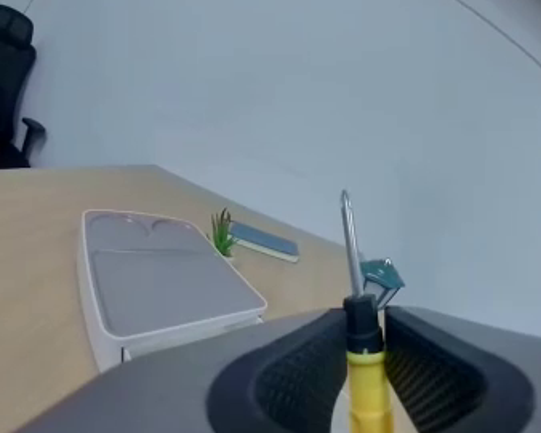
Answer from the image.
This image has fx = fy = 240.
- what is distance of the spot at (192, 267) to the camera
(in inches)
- 14.4 in
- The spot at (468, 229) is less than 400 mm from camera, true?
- No
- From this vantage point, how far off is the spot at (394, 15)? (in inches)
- 29.5 in
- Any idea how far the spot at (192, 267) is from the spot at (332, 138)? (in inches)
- 30.4 in
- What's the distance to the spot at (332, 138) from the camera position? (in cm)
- 92.7 cm
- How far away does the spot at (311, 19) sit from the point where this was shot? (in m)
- 0.839 m
